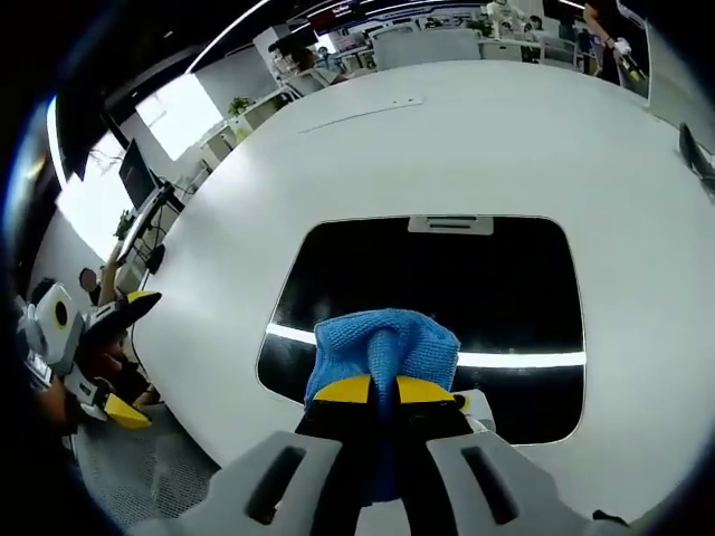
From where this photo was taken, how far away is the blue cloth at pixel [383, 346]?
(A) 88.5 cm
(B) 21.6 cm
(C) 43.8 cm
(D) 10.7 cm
D
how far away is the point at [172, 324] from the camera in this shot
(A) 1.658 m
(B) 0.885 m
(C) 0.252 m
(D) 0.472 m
C
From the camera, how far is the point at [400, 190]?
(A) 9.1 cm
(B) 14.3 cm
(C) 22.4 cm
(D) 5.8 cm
C
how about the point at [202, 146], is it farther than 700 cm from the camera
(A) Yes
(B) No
B
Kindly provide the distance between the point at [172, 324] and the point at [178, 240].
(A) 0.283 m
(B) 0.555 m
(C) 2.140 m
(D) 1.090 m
A
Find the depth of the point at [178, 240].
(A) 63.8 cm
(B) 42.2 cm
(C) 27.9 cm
B
